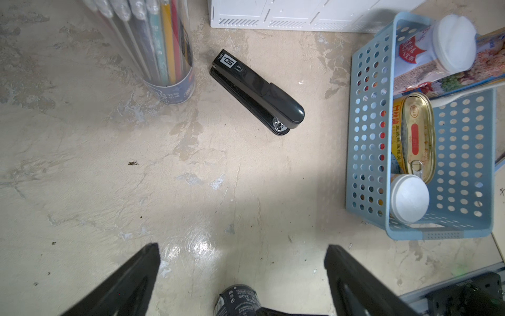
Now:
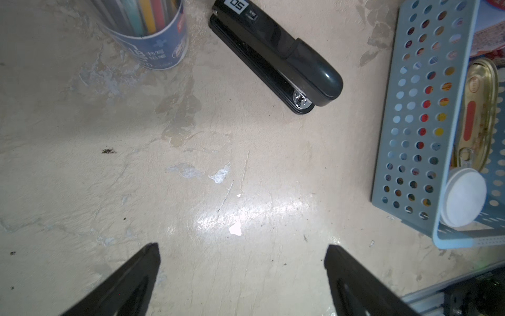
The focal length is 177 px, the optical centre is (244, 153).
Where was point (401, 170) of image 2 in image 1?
[363, 178]
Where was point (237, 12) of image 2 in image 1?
[228, 67]
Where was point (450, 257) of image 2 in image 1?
[428, 262]
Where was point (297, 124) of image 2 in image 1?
[277, 143]
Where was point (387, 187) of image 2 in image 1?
[354, 193]
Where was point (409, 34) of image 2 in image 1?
[358, 76]
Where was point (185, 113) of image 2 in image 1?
[191, 135]
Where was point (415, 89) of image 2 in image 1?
[366, 116]
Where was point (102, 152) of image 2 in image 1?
[129, 163]
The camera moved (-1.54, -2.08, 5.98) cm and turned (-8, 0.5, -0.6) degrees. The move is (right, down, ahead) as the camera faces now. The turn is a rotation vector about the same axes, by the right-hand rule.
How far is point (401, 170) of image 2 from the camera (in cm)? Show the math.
Same point in image 1: (363, 178)
Lens distortion: small
Without the rotation = (363, 178) rotated by (8, -0.5, 0.6) degrees = (359, 154)
Shift in x = 359 − 401 = -42 px
Pixels from centre = 359 − 244 = 115 px
Depth = (focal length × move right − pixels from centre × move ahead) ÷ shift = (177 × (-1.54) − 115 × 5.98) ÷ (-42) = (-272.58 − 687.7) ÷ (-42) = -960.28 ÷ (-42) = 22.9 cm
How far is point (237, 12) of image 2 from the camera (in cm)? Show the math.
Same point in image 1: (228, 67)
Lens distortion: small, but non-square pixels can throw off triangulation
Depth by eye ≈ 16.4 cm
